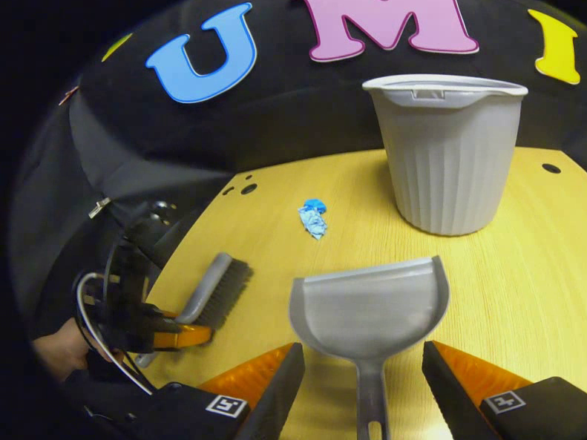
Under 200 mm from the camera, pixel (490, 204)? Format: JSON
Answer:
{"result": false}
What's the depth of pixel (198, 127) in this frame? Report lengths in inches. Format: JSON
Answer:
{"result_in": 24.4}
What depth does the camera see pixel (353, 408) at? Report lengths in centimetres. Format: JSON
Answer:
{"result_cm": 17.2}
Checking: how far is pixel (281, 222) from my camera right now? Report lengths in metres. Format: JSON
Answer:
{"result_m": 0.490}
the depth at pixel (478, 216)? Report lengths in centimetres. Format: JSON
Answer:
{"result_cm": 25.2}
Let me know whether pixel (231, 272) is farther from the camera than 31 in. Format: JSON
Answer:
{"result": false}
